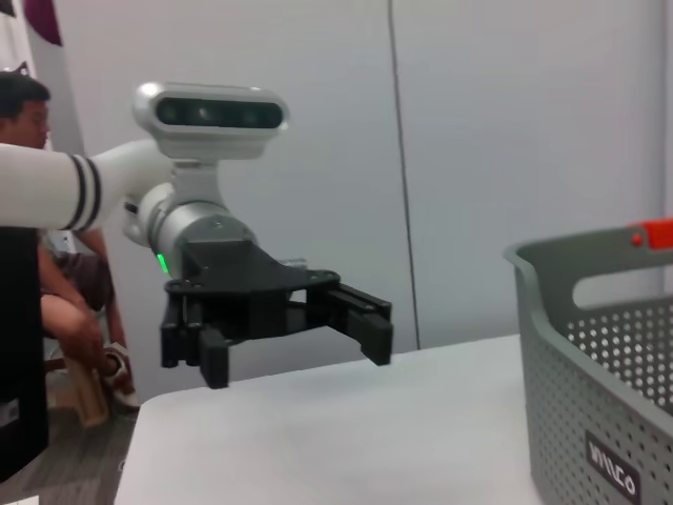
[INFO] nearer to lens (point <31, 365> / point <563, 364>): Point <563, 364>
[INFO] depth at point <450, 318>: 34.5 in
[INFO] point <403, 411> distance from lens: 25.8 in
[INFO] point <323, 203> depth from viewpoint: 32.4 in
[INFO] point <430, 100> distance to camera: 31.6 in
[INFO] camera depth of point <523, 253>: 19.6 in
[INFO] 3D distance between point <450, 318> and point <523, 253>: 15.3 in
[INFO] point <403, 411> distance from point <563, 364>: 11.1 in
